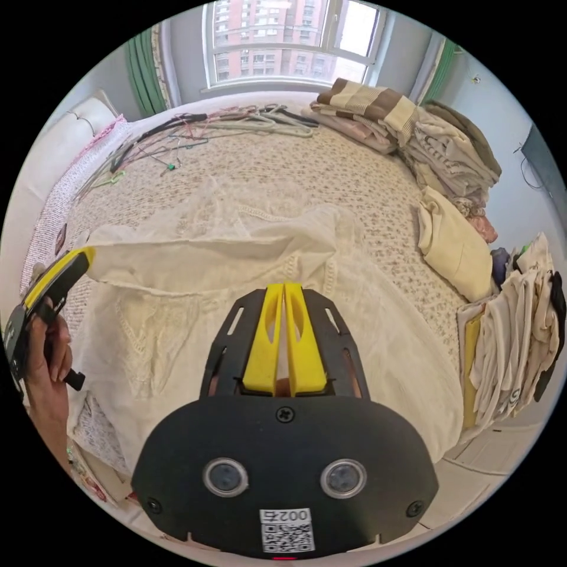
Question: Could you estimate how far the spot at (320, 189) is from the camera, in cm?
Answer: around 34.1 cm

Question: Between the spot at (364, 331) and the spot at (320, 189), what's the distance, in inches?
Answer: around 12.4 in

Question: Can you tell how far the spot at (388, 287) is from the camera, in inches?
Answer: around 10.0 in

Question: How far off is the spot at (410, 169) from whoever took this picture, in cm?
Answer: around 41.7 cm

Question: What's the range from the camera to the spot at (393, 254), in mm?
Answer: around 291 mm

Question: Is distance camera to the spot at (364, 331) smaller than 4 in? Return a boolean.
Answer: false

